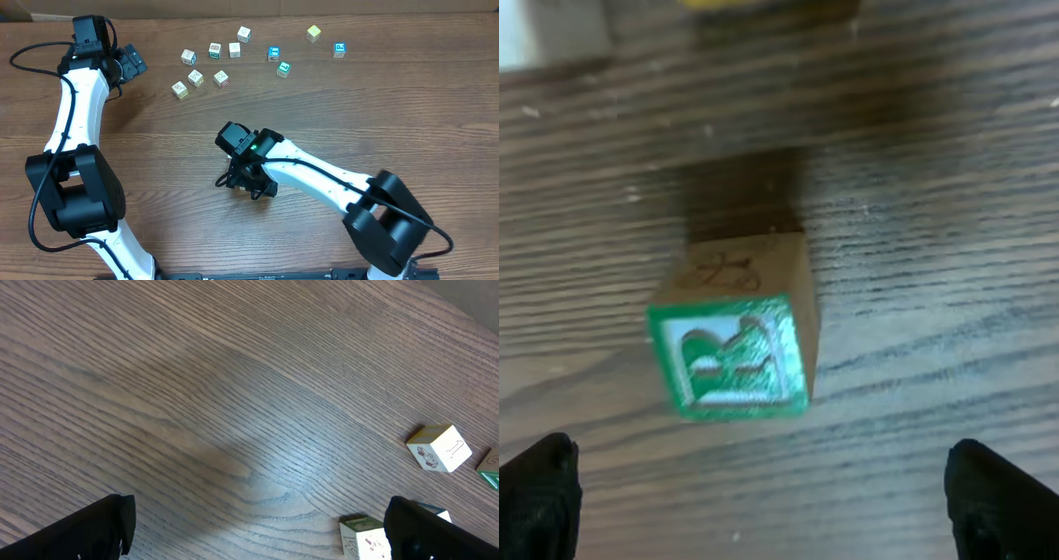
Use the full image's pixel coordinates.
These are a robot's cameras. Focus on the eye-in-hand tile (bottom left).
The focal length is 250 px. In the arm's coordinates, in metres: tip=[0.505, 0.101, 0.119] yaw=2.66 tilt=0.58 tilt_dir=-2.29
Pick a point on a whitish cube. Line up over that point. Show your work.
Whitish cube: pixel (439, 448)
Where the gripper would land: (227, 475)
Gap right in the picture ≈ 0.176 m
Gap up in the picture ≈ 0.024 m
Picture right, in the arm's axes = (cos(yaw), sin(yaw)) = (cos(2.66), sin(2.66)) = (-0.886, 0.463)
Picture up, in the arm's axes = (-sin(yaw), cos(yaw)) = (-0.463, -0.886)
Move = gap right × picture right + gap up × picture up = 0.176 × (-0.886, 0.463) + 0.024 × (-0.463, -0.886) = (-0.167, 0.060) m
New position = tip + move = (0.505, 0.101) + (-0.167, 0.060) = (0.338, 0.161) m
Length of the move = √((-0.167)² + 0.060²) = 0.177 m
Lined up to begin with (within 0.02 m)? 0.177 ≥ 0.02, so no
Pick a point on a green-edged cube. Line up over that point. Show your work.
Green-edged cube: pixel (365, 536)
Where the gripper would land: (227, 475)
Gap right in the picture ≈ 0.106 m
Gap up in the picture ≈ -0.045 m
Picture right, in the arm's axes = (cos(yaw), sin(yaw)) = (cos(2.66), sin(2.66)) = (-0.886, 0.463)
Picture up, in the arm's axes = (-sin(yaw), cos(yaw)) = (-0.463, -0.886)
Move = gap right × picture right + gap up × picture up = 0.106 × (-0.886, 0.463) + (-0.045) × (-0.463, -0.886) = (-0.073, 0.089) m
New position = tip + move = (0.505, 0.101) + (-0.073, 0.089) = (0.432, 0.190) m
Length of the move = √((-0.073)² + 0.089²) = 0.115 m
Lined up to begin with (within 0.02 m)? 0.115 ≥ 0.02, so no
